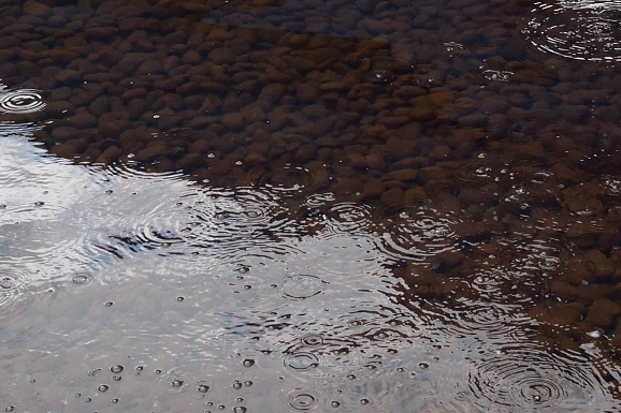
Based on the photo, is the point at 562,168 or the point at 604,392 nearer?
the point at 604,392

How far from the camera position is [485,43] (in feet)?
8.93

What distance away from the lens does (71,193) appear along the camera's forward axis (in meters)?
2.28

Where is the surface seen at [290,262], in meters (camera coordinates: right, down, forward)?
(-0.04, 0.12, 2.06)

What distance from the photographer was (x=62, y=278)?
6.70ft

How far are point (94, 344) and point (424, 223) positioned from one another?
770mm

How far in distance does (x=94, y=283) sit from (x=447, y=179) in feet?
2.80

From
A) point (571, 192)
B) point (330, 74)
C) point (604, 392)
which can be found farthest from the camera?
point (330, 74)

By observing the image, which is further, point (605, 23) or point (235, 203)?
point (605, 23)

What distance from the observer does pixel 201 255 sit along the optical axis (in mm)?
2089

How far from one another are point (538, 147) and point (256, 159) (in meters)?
0.70

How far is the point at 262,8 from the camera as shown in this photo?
294cm

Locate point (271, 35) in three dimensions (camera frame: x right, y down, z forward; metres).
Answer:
(-0.12, -0.51, 2.81)

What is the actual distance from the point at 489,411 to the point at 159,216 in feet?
2.92

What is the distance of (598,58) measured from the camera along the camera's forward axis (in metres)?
2.63

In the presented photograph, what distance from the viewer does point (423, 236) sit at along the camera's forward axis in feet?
6.94

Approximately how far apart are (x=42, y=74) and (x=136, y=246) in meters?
0.82

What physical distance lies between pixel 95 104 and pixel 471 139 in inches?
39.8

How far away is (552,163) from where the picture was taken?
2293 mm

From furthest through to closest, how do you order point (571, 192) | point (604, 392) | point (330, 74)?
point (330, 74) > point (571, 192) > point (604, 392)

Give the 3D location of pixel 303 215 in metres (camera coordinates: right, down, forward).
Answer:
(-0.02, 0.02, 2.19)

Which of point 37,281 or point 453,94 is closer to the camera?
point 37,281

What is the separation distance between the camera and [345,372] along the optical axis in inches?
71.4
